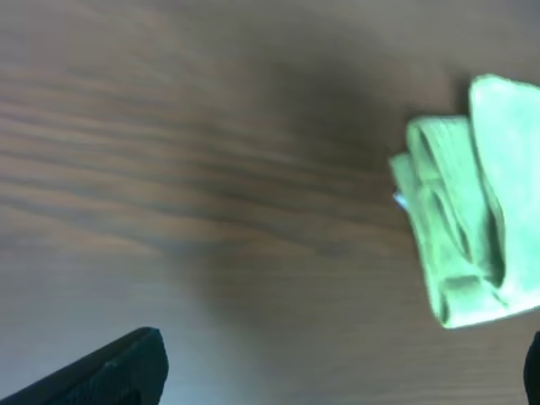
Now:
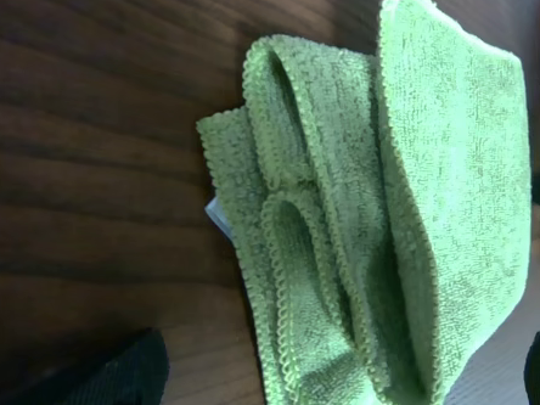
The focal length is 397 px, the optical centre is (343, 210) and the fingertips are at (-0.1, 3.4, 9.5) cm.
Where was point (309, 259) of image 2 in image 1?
[443, 218]
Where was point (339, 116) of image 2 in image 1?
[454, 151]
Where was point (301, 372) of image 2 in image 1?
[443, 276]
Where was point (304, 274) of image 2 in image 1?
[441, 225]
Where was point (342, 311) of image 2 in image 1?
[463, 244]
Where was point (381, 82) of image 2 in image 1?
[474, 132]
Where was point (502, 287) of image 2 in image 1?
out of view
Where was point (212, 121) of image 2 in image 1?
[395, 158]
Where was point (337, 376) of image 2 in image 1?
[465, 281]
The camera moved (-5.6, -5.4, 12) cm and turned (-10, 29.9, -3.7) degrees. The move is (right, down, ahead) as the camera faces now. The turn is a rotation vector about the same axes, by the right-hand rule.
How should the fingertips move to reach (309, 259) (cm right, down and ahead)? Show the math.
Same point in image 1: (443, 218)
Lens distortion: small
With the camera's turn undone = (443, 218) rotated by (10, -29.9, 3.7) degrees = (232, 146)
Disparity in y = 146 - 259 = -113 px
Pixels from centre = 146 - 210 = -64 px
Depth = (focal length * move down - pixels from centre * move ahead) / disparity = (397 * (-5.4) - (-64) * 12) / (-113) = (-2143.8 - (-768)) / (-113) = -1375.8 / (-113) = 12.2 cm
Right of the camera = (x - centre x) * depth / focal length = (309 - 343) * 12.2 / 397 = -1.0 cm
Down from the camera = (y - centre y) * depth / focal length = (259 - 210) * 12.2 / 397 = 1.5 cm
Offset = (right, down, depth) - fingertips = (-1.0, 1.5, 12.2) - (-0.1, 3.4, 9.5) = (-0.9, -1.9, 2.7) cm
If I closed now, would that point be between the fingertips? no
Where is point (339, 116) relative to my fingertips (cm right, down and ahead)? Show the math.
Same point in image 1: (454, 151)
Lens distortion: small
With the camera's turn undone = (454, 151) rotated by (10, -29.9, 3.7) degrees = (248, 78)
Disparity in x = 248 - 339 = -91 px
Pixels from centre = 248 - 343 = -95 px
Depth = (focal length * move right - pixels from centre * move ahead) / disparity = (397 * (-5.6) - (-95) * 12) / (-91) = (-2223.2 - (-1140)) / (-91) = -1083.2 / (-91) = 11.9 cm
Right of the camera = (x - centre x) * depth / focal length = (339 - 343) * 11.9 / 397 = -0.1 cm
Down from the camera = (y - centre y) * depth / focal length = (116 - 210) * 11.9 / 397 = -2.8 cm
Offset = (right, down, depth) - fingertips = (-0.1, -2.8, 11.9) - (-0.1, 3.4, 9.5) = (0.0, -6.2, 2.4) cm
If I closed now, would that point be between the fingertips? no
